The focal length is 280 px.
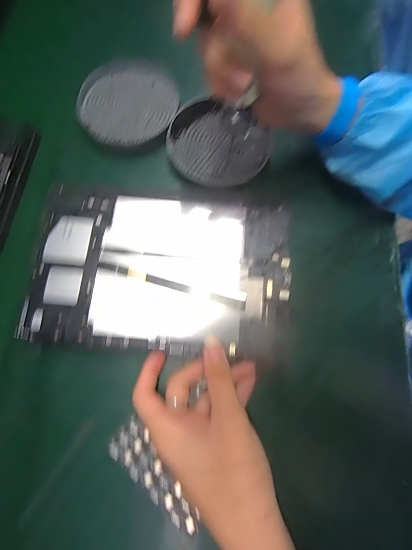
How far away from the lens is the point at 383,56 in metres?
0.59

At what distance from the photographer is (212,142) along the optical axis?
0.32 meters

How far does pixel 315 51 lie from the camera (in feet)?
0.70

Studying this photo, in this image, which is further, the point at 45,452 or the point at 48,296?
the point at 45,452

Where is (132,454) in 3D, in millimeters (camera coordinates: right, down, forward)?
(-66, 159, 252)

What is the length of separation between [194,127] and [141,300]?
0.21 meters

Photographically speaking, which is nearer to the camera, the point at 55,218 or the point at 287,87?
the point at 287,87

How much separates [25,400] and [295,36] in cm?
54.4

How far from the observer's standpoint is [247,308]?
0.26m

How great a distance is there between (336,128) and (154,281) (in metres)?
0.21

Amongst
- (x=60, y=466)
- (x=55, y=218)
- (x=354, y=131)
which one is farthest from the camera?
(x=60, y=466)

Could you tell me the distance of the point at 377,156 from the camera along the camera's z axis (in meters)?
0.26

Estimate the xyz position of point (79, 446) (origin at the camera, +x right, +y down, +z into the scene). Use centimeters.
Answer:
(-18.3, 24.8, 40.9)

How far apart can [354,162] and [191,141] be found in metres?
0.17

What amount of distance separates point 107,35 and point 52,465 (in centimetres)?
67.3

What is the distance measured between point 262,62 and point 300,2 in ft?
0.16

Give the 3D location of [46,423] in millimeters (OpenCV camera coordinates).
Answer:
(-233, 217, 414)

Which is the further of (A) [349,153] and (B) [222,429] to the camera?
(A) [349,153]

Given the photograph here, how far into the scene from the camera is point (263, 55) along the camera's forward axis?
19.0 cm

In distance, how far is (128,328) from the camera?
9.98 inches

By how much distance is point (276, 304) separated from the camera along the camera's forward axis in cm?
25.9

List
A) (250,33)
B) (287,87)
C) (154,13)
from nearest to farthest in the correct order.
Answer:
(250,33), (287,87), (154,13)

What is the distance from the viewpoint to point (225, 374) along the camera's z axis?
0.733 ft
